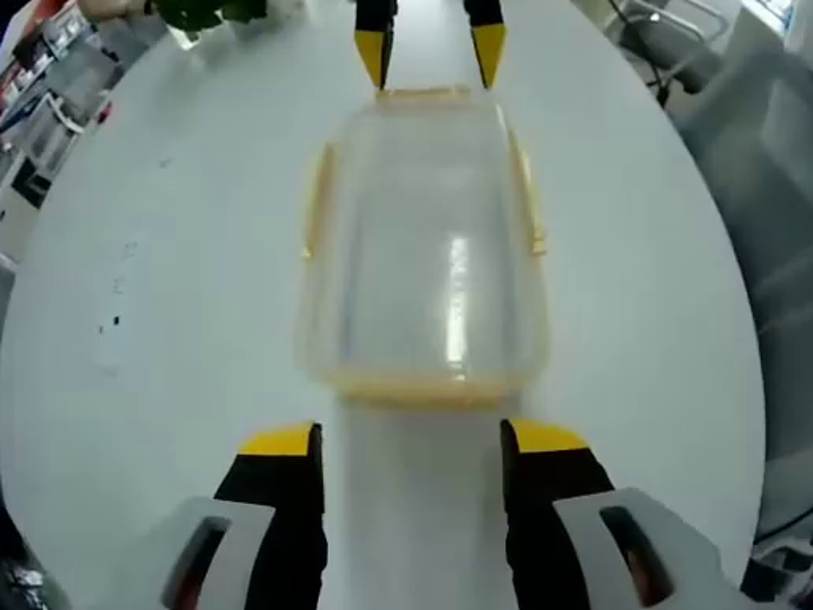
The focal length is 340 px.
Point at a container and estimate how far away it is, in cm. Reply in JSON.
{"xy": [423, 314], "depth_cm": 21.2}
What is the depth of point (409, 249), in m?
0.23
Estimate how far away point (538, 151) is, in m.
0.26
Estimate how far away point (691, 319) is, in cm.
18.3
